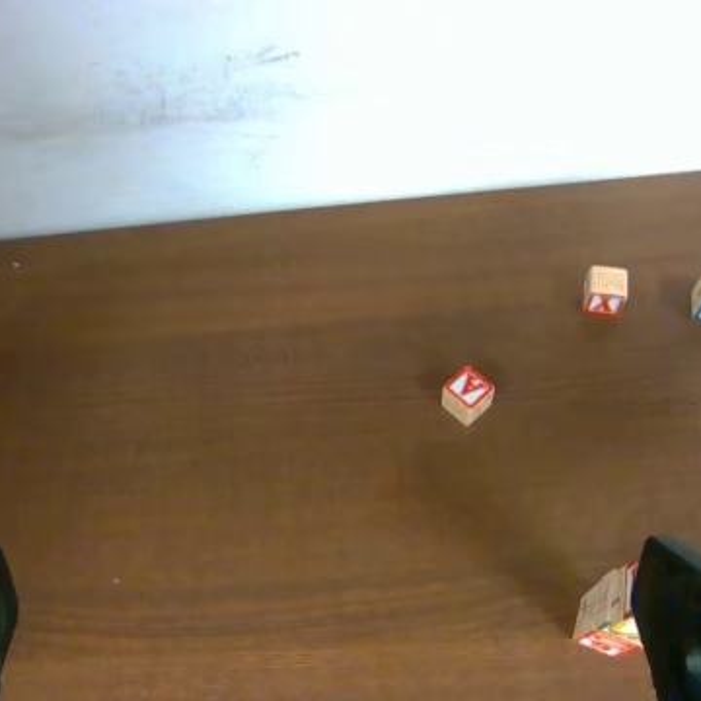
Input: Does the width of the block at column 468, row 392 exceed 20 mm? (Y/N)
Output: Y
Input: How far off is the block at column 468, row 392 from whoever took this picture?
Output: about 50.5 cm
